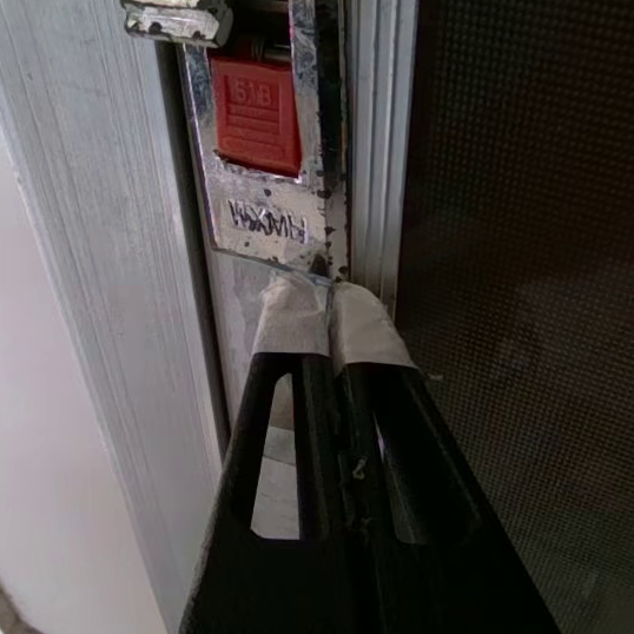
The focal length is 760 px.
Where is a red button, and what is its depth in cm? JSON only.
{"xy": [250, 83], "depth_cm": 10.0}
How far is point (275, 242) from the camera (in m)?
0.118
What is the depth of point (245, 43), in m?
0.098
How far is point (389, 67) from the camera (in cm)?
9.7
